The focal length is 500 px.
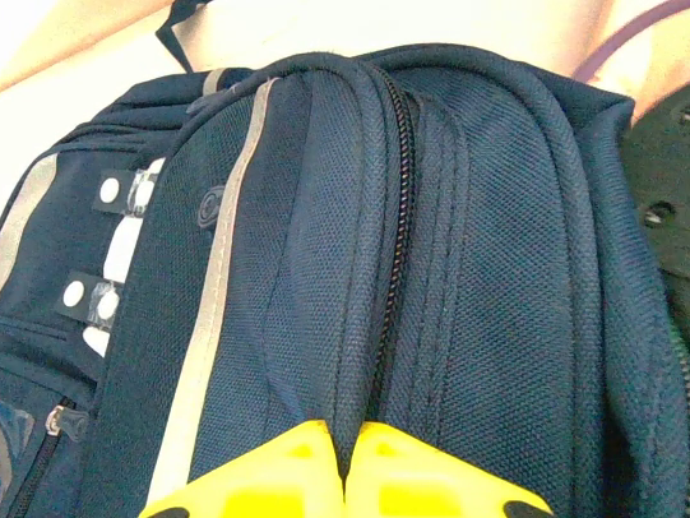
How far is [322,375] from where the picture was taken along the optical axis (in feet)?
0.294

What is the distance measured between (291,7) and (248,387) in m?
0.403

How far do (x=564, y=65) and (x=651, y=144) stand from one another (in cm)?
30.8

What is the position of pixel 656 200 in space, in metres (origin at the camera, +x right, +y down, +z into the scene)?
(0.067, -0.013, 0.108)

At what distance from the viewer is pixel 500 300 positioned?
101mm

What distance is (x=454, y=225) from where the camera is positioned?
10.5 centimetres

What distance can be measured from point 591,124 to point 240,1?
403mm

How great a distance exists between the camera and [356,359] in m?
0.089

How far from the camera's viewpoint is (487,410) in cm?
9.4

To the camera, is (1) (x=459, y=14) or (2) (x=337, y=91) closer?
(2) (x=337, y=91)

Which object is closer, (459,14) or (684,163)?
(684,163)

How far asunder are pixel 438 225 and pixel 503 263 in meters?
0.015

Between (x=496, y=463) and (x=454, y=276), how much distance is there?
0.118 feet

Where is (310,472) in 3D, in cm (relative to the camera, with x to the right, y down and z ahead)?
(-0.5, 3.1, 7.2)

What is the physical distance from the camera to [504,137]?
0.112 m

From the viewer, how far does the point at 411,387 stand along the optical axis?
0.311 feet

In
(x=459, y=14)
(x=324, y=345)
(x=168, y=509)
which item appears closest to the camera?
(x=168, y=509)

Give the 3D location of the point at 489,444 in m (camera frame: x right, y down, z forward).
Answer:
(0.027, 0.034, 0.092)

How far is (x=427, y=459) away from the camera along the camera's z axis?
0.075 metres

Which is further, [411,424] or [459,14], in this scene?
[459,14]

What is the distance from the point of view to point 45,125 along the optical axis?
42.3 cm

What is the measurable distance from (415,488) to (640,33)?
0.373 metres

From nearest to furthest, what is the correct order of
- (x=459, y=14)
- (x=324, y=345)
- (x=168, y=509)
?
1. (x=168, y=509)
2. (x=324, y=345)
3. (x=459, y=14)
